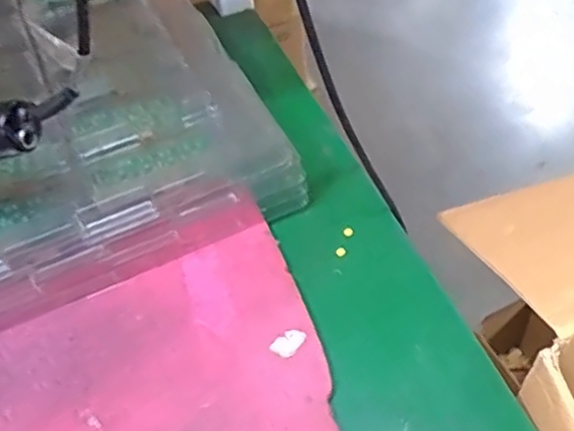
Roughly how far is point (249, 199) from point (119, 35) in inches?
9.96

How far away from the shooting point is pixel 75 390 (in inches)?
18.52

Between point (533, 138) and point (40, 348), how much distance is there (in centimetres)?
150.8

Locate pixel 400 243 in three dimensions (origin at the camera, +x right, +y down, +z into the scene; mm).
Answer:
(94, 21, 527)

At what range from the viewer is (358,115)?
5.101 ft

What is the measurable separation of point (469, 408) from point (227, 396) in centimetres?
16.0

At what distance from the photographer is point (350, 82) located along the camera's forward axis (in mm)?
1630

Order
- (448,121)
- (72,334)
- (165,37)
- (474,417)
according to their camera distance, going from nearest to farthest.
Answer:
(474,417) < (72,334) < (165,37) < (448,121)

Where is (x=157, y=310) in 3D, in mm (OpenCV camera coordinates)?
(-88, 66, 501)

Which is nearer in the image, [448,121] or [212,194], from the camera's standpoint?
[212,194]

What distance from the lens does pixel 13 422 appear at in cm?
46.2

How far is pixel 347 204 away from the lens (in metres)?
0.558

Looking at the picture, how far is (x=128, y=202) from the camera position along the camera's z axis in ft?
1.640

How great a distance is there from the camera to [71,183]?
54.9 centimetres

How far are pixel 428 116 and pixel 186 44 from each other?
1.214 m

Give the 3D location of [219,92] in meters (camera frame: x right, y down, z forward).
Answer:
(-0.053, -0.104, 0.560)

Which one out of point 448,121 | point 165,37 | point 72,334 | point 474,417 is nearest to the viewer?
point 474,417

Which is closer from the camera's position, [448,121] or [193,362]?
[193,362]

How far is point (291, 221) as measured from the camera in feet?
1.816

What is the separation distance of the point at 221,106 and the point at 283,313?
182mm

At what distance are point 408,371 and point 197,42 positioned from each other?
0.347 meters

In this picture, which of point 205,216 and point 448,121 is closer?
point 205,216

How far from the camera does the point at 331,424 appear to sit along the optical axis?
43.6 centimetres
